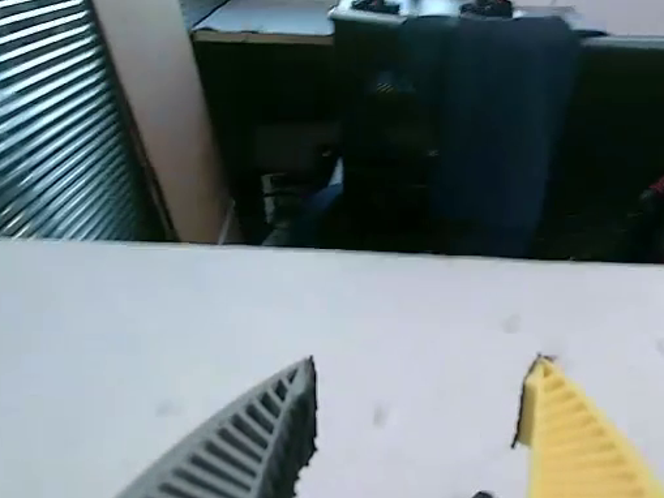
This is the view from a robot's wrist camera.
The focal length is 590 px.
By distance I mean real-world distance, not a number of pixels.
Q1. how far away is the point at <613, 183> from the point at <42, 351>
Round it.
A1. Roughly 27 inches.

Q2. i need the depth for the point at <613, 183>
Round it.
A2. Roughly 30 inches.

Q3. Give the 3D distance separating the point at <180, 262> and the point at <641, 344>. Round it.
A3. Roughly 16 inches.

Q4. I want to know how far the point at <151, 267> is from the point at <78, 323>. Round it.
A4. Roughly 4 inches.

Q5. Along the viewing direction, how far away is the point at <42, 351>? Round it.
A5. Roughly 19 inches.

